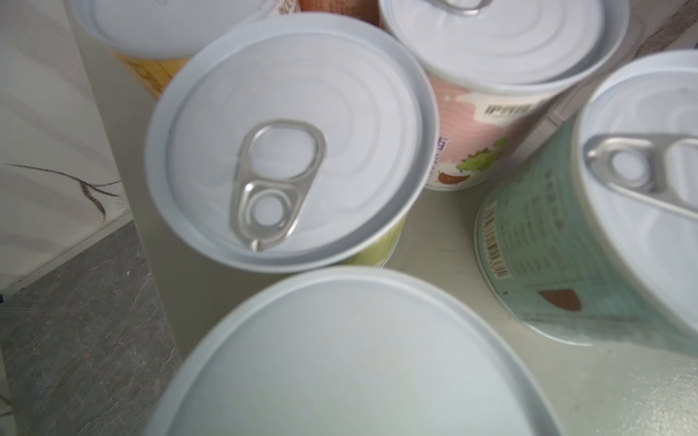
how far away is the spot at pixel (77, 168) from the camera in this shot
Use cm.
41.8 centimeters.
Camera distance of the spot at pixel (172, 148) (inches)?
2.4 inches.
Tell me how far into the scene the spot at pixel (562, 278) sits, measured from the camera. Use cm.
6.7 centimeters.
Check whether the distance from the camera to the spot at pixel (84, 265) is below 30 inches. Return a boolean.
True
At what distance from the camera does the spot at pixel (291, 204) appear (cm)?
5.7 centimeters.
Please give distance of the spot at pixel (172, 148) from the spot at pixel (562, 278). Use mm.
109 millimeters.
